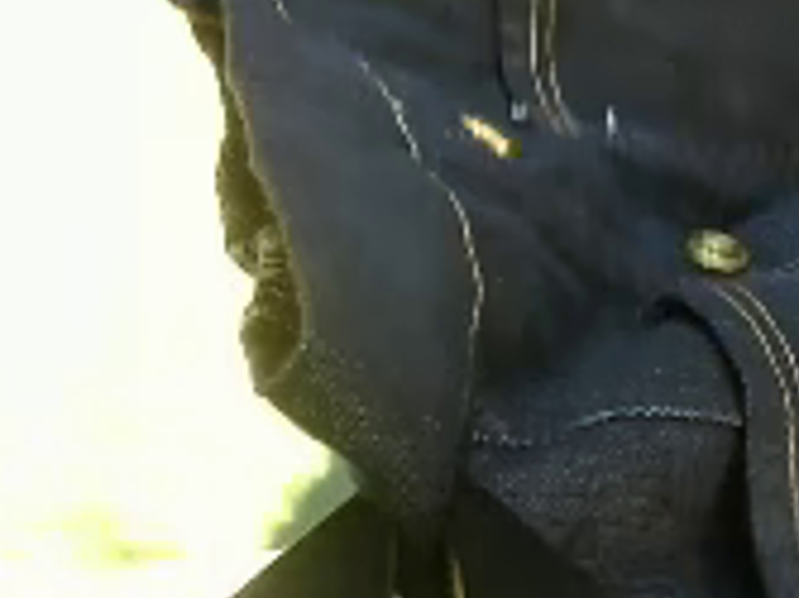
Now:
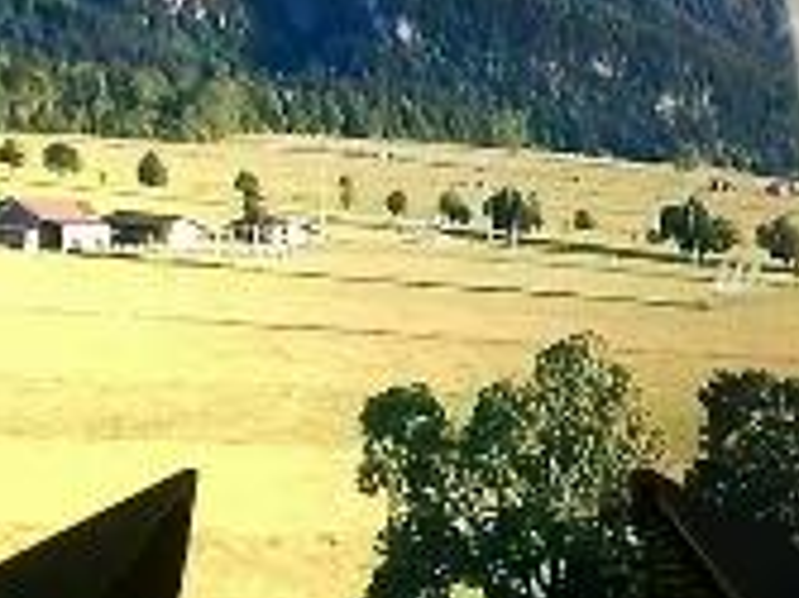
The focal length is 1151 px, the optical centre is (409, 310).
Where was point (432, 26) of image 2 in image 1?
out of view
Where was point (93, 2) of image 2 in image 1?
out of view
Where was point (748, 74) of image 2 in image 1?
out of view
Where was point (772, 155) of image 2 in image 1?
out of view
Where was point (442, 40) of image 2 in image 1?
out of view
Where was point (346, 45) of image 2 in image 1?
out of view
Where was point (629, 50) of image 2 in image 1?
out of view
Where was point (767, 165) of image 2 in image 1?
out of view
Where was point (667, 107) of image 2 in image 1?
out of view
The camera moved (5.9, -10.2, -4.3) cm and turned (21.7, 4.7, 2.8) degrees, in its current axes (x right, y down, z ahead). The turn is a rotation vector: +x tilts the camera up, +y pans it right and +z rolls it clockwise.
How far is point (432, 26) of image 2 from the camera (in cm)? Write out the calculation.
Same point in image 1: out of view, so can't triangulate
Estimated depth ~ 50.6 cm
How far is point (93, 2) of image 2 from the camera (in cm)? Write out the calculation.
Same point in image 1: out of view, so can't triangulate
Estimated depth ~ 45.9 cm
